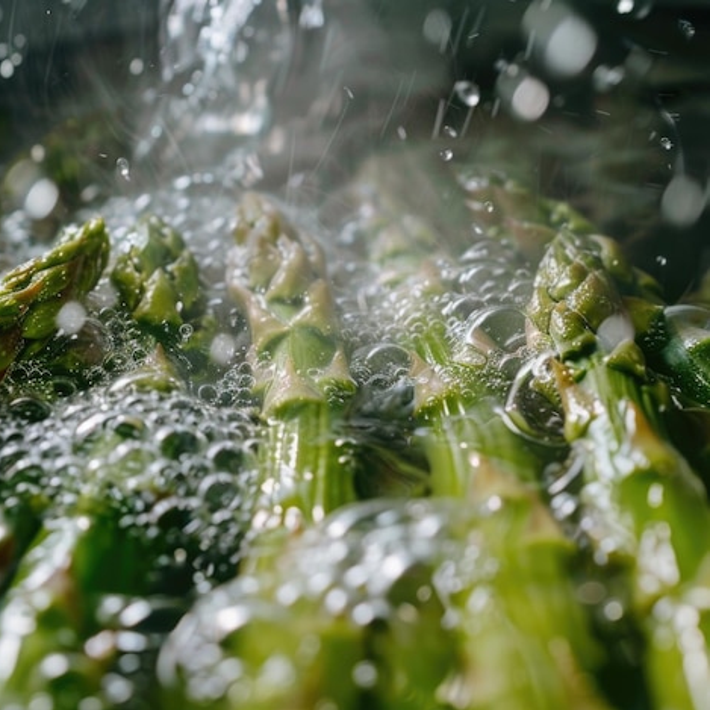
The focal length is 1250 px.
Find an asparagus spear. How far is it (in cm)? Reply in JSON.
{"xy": [294, 368], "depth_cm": 17.1}
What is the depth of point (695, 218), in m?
0.21
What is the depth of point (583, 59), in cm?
22.4
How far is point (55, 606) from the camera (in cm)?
14.4
